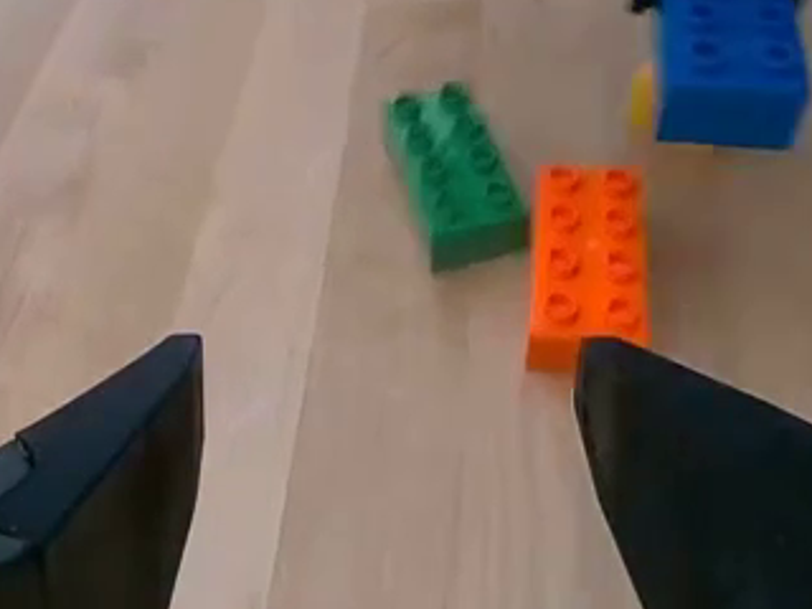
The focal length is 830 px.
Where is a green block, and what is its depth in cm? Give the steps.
Location: (468, 201)
Opposite edges: (408, 191), (501, 157)
Span in pixels = sqrt((501 - 408)**2 + (191 - 157)**2) = 99 px
Physical span ~ 3.1 cm
Depth = focal length * physical span / span in pixels = 830 * 3.1 / 99 = 26.0 cm
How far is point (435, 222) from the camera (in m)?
0.253
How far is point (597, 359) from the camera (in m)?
0.100
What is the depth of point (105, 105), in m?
0.341
